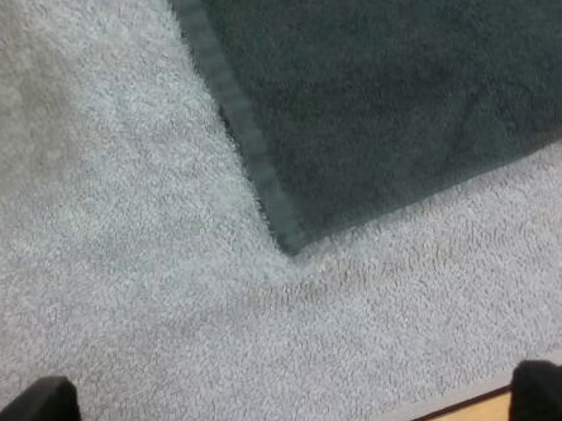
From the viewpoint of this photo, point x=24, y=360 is 283 mm away.
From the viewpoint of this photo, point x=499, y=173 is 350 mm away.
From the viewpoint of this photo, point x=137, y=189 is 307 mm away.
